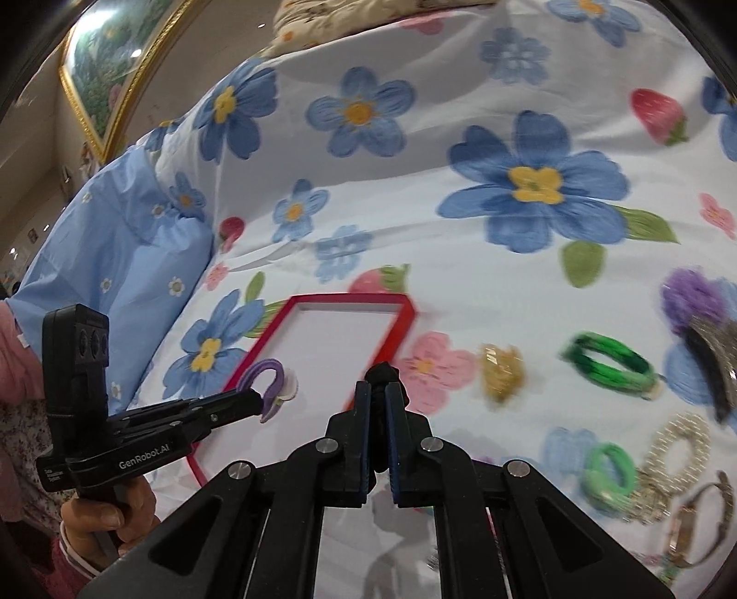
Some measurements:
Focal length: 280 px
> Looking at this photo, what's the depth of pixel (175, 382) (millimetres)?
435 millimetres
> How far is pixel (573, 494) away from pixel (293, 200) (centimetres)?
59.2 centimetres
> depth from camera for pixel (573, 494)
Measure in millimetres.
122 millimetres
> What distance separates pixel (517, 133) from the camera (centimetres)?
31.5 centimetres
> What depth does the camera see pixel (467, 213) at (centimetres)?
34.4 centimetres
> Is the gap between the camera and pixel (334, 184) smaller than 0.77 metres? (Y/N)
Y
